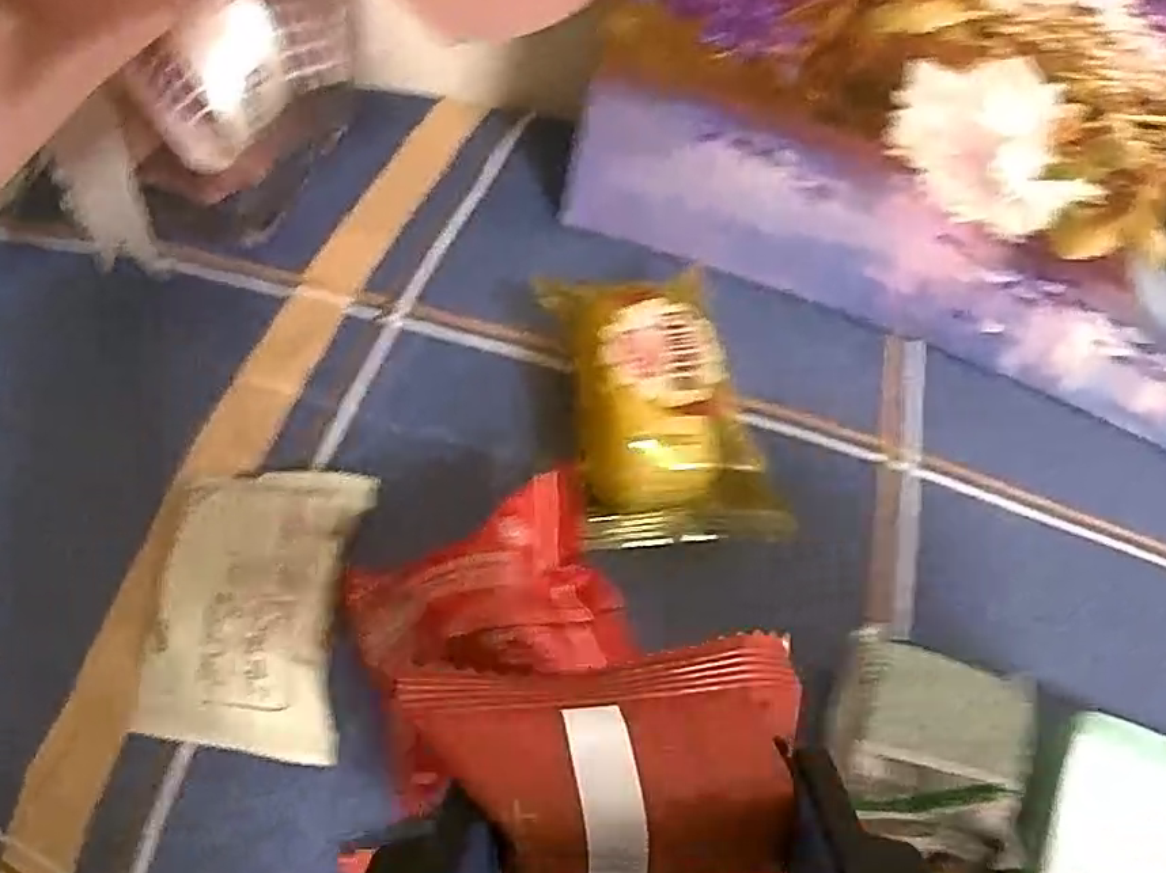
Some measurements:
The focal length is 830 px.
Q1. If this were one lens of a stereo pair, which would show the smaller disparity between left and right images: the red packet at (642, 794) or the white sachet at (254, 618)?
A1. The white sachet.

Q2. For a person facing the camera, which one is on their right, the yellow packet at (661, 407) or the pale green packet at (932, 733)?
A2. The yellow packet.

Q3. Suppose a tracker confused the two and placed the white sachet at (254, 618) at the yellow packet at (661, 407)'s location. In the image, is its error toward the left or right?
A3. Right.

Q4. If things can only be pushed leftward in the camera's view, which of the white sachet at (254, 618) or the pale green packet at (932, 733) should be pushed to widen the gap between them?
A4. The white sachet.

